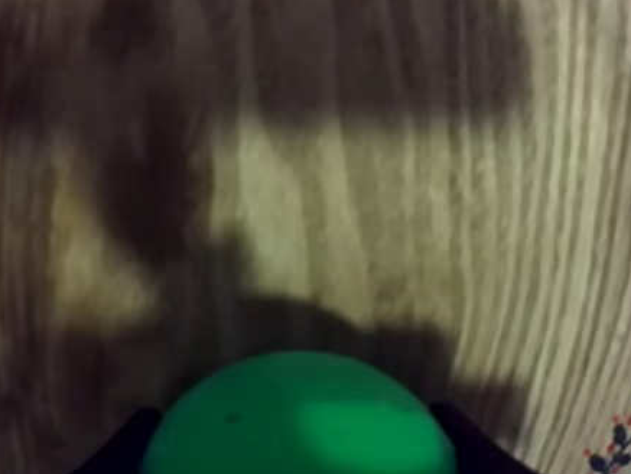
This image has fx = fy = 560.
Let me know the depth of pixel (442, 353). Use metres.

Roughly 0.141m from the viewpoint.

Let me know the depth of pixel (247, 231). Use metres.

Roughly 0.132m from the viewpoint.

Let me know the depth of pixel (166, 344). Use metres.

Roughly 0.137m from the viewpoint.

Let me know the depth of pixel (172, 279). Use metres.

Roughly 0.133m from the viewpoint.

